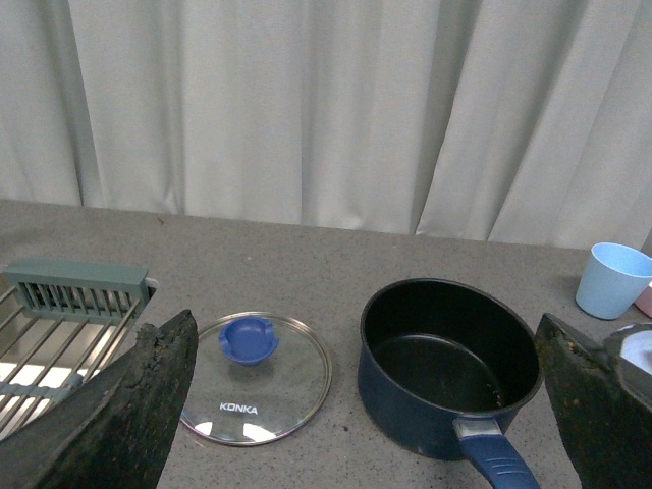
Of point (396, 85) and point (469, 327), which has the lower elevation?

Point (469, 327) is lower.

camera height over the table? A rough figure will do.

It's 360 mm up.

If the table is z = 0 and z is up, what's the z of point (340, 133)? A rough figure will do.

Its height is 165 mm.

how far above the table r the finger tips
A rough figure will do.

The drop is 289 mm.

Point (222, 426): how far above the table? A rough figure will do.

It's 0 mm up.

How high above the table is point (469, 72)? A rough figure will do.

Its height is 270 mm.

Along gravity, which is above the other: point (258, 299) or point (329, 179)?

It's point (329, 179).

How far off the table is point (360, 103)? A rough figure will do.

Its height is 214 mm.

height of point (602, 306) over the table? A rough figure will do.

Its height is 19 mm.

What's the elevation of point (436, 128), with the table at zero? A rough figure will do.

Its height is 185 mm.

